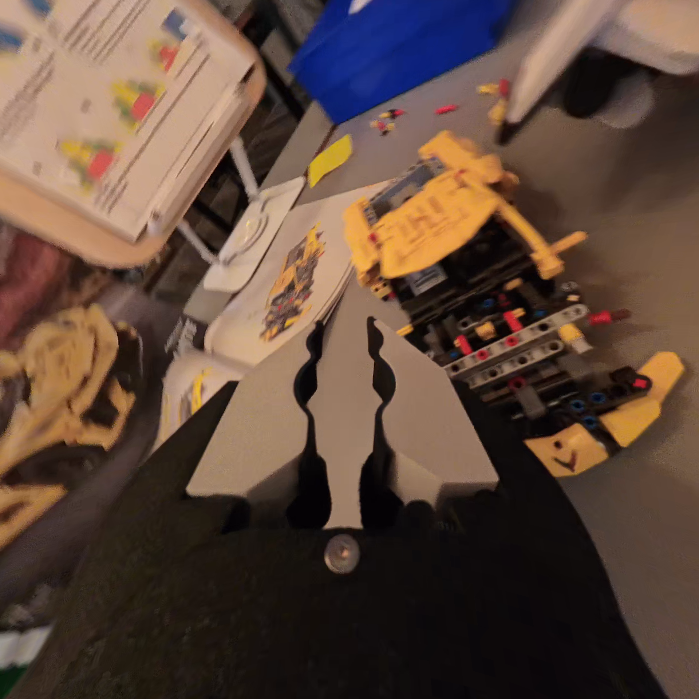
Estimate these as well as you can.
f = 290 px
Question: How much distance separates the camera from the point at (48,396) (inches)?
Answer: 12.4 inches.

Question: Find the distance between the point at (631,8) and the camera. Use inches.
Answer: 4.7 inches.

Question: Which object lies further away from the lens, the point at (644,635) or the point at (12,55)?
Answer: The point at (12,55).

